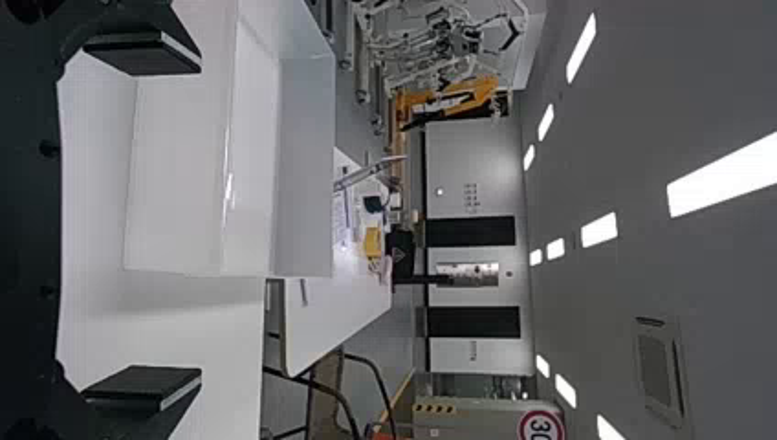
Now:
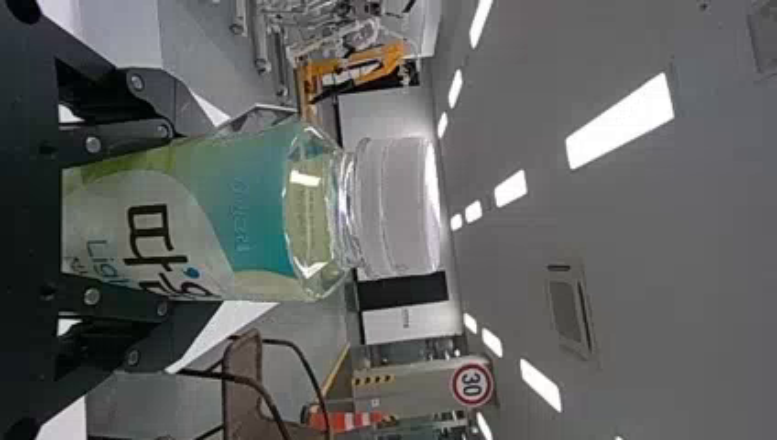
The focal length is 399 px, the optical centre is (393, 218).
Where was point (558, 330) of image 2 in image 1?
[643, 390]
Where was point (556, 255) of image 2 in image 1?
[648, 308]
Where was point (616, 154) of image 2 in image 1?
[727, 207]
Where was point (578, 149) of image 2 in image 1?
[679, 196]
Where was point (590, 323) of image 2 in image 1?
[684, 388]
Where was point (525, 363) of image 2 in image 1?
[602, 421]
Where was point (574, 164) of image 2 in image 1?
[675, 211]
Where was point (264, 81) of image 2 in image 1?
[362, 111]
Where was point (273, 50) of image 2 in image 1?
[374, 83]
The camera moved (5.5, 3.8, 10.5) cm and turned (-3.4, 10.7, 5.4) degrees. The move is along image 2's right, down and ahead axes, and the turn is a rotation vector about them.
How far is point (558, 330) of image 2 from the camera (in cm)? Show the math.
In image 1: (643, 390)
Lens distortion: small
Corrected for the turn = (643, 390) rotated by (3.4, -10.7, -5.4) degrees = (557, 330)
Disparity in x = 557 - 558 = -1 px, too small to triangulate
Estimated depth ≈ 406.5 cm
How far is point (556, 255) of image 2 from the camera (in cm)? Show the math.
In image 1: (648, 308)
Lens distortion: small
Corrected for the turn = (648, 308) rotated by (3.4, -10.7, -5.4) degrees = (557, 258)
Disparity in y = 258 - 255 = 3 px, too small to triangulate
Estimated depth ≈ 389.3 cm
